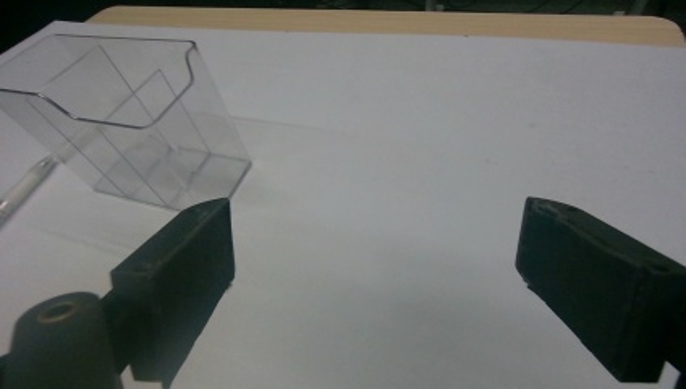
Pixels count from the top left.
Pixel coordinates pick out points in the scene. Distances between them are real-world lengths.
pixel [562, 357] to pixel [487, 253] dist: 6.1 centimetres
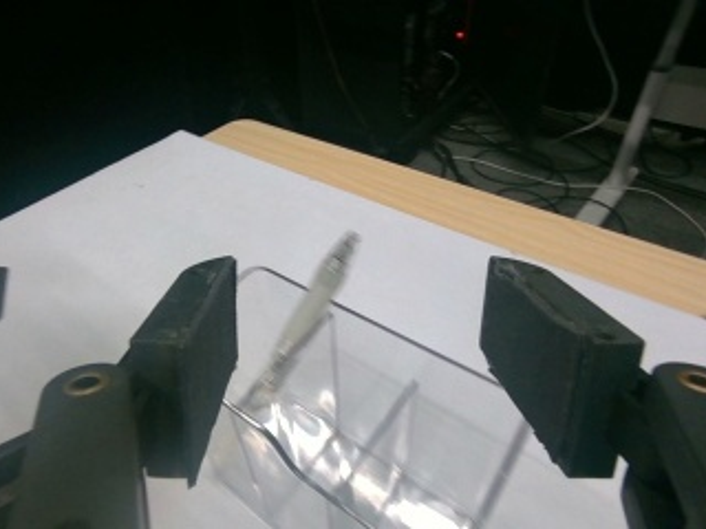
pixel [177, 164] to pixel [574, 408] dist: 49.3 centimetres
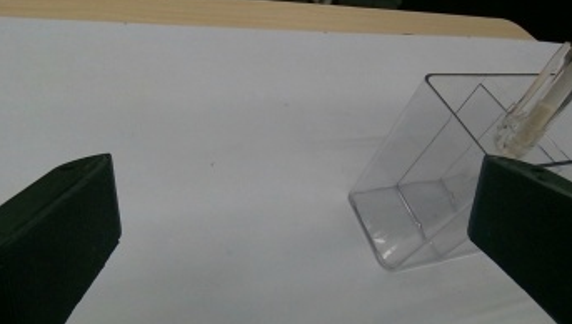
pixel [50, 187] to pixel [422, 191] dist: 16.3 centimetres
